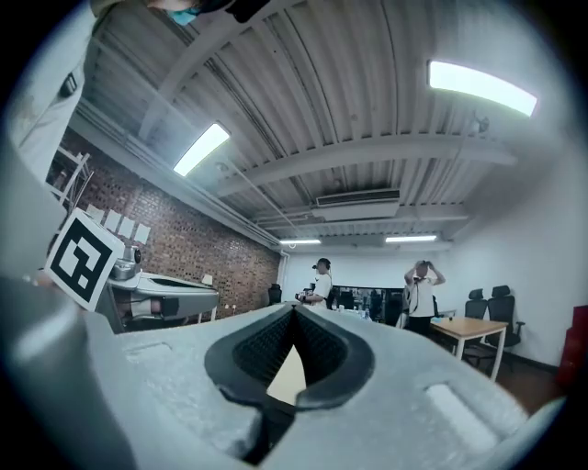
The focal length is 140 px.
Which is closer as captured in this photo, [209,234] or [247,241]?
[209,234]

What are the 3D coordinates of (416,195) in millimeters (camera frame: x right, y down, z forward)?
(2335, -767, 2157)

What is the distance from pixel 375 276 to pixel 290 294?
114.66 inches

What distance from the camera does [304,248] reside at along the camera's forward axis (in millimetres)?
4697

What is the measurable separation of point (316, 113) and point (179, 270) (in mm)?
3337

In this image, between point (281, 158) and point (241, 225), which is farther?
point (241, 225)

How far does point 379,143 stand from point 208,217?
3.394 metres

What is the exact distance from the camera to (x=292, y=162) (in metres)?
1.805

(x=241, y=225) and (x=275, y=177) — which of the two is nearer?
(x=275, y=177)

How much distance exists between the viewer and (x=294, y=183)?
244.2cm

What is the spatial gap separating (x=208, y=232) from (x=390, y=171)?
3.712 meters

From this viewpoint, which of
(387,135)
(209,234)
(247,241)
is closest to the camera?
(387,135)

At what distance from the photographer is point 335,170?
2.022 meters

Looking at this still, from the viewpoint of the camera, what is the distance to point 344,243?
4158 mm

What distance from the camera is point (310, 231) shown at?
14.827 ft

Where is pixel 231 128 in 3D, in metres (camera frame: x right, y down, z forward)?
(-0.879, -1.430, 1.486)

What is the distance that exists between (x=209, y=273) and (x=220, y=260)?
41.2 cm

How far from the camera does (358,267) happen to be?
412.2 cm

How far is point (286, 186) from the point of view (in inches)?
100.00

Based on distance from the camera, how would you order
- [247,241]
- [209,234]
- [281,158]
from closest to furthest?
[281,158] < [209,234] < [247,241]

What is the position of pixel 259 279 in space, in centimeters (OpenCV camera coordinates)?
(-121.9, 143.7, 424.9)

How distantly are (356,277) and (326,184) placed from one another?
3130 mm

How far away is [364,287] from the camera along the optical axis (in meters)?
3.899
